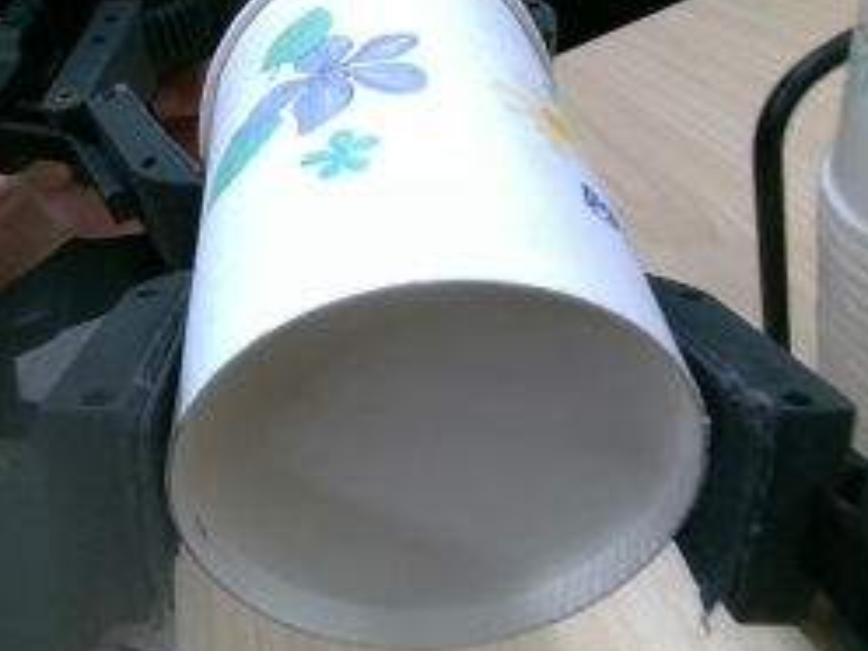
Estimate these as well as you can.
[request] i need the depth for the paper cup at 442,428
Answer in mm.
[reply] 65 mm from the camera.
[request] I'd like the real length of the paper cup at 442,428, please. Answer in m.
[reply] About 0.085 m, I think.
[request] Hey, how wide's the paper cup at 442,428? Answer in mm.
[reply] Best guess: 42 mm.
